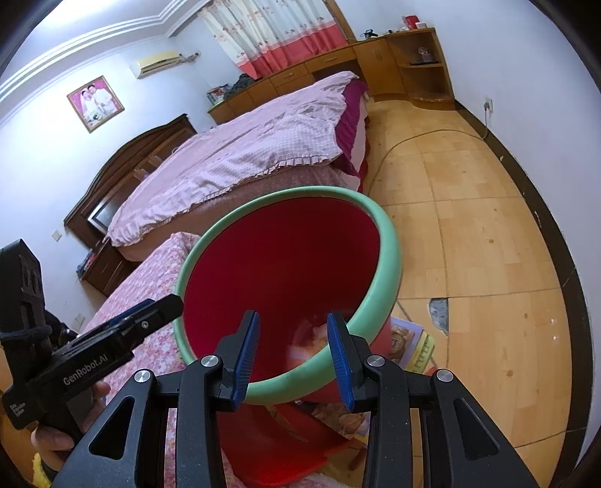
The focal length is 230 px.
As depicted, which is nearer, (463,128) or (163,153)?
(463,128)

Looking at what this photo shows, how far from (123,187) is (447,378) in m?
2.623

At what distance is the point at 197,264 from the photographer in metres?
0.276

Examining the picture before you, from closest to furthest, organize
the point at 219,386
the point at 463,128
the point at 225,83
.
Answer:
the point at 219,386, the point at 463,128, the point at 225,83

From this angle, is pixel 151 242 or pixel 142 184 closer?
pixel 151 242

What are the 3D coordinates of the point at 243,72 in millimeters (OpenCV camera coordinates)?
(-755, -2696, 2536)

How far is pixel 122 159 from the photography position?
1.806m

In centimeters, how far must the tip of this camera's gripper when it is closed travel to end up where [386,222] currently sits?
10.8

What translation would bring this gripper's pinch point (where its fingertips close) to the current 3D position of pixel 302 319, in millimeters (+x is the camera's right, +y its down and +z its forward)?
(12, 73, 270)

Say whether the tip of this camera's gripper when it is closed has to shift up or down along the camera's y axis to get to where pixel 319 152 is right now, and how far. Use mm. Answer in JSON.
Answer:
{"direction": "up", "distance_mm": 336}

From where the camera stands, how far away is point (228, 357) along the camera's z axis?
0.266ft

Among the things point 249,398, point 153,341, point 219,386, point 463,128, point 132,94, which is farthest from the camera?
point 132,94

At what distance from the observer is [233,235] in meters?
0.302

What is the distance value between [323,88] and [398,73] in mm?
1412

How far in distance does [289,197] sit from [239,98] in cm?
327.0

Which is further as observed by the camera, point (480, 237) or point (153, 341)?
point (480, 237)

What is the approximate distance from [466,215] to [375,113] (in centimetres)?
171.5

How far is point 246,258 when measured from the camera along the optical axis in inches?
12.68

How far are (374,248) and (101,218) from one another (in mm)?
2382

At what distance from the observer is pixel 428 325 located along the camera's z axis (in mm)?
608

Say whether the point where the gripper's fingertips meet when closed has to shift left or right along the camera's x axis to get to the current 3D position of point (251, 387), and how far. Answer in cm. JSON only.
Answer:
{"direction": "left", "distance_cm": 3.0}

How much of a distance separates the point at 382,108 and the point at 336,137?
76.76 inches

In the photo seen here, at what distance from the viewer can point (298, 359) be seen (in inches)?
13.89

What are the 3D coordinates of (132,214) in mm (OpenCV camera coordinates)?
(-1255, -331, 1443)

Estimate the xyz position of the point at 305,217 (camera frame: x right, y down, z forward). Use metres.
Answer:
(0.014, -0.052, 0.296)

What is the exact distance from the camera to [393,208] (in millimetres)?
1001

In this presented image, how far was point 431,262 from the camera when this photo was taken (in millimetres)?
739
